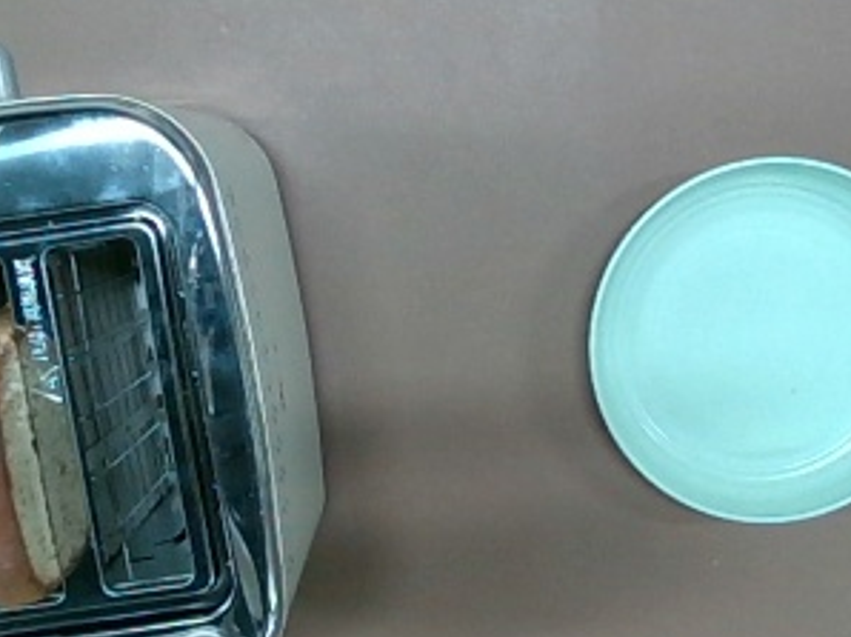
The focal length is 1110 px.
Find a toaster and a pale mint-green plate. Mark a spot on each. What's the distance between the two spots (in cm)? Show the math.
Toaster: at (115, 221), depth ≈ 41.7 cm
Pale mint-green plate: at (775, 307), depth ≈ 60.4 cm
Gap across the image ≈ 30.5 cm
Depth gap = 60.4 - 41.7 = 18.7 cm
Straight-line distance = √(gap across the image² + depth gap²) = √(30.5² + 18.7²) = 35.8 cm
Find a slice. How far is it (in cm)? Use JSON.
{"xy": [7, 435], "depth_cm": 39.2}
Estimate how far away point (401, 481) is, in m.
0.617
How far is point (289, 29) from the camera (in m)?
0.589
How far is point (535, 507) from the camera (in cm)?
62.0
